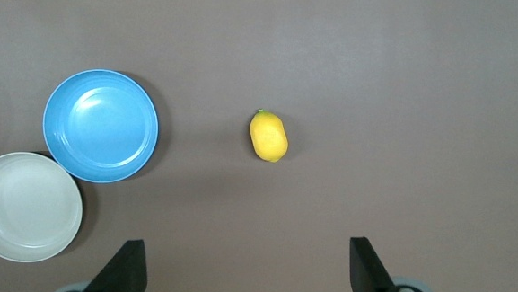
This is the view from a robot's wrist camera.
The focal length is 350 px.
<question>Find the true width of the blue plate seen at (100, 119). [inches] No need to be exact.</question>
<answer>8 inches</answer>
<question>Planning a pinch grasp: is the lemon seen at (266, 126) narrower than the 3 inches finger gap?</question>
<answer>Yes</answer>
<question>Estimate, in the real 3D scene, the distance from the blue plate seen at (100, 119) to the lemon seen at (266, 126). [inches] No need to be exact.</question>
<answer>12 inches</answer>
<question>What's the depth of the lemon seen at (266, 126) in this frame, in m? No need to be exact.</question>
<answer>0.57 metres</answer>
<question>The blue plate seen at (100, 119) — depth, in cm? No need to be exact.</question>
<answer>62 centimetres</answer>
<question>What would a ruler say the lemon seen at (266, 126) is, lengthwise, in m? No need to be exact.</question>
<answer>0.09 metres</answer>
